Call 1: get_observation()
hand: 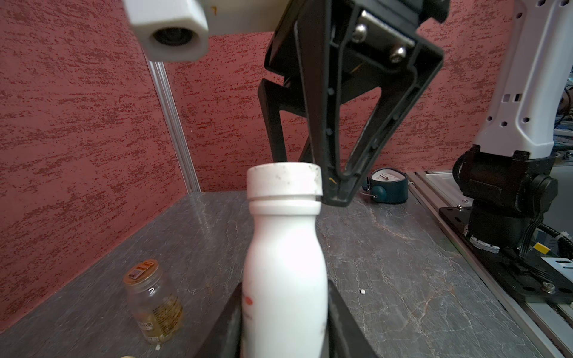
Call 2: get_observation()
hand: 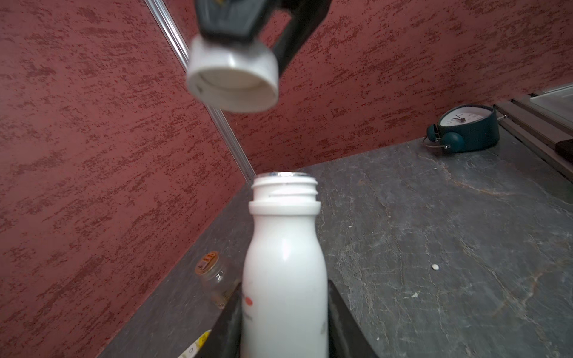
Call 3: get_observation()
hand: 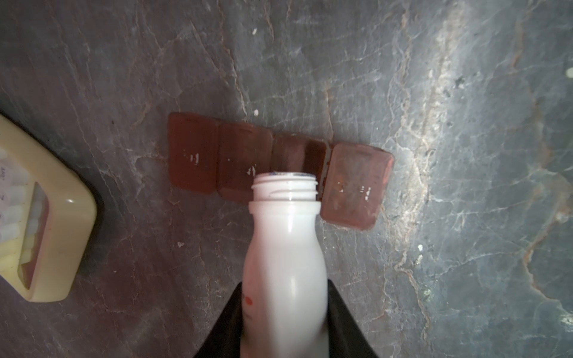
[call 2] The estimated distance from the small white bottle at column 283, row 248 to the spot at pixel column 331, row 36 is 579 mm.
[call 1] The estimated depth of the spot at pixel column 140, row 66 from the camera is 597 mm.
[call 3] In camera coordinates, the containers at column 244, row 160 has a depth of 104 mm.
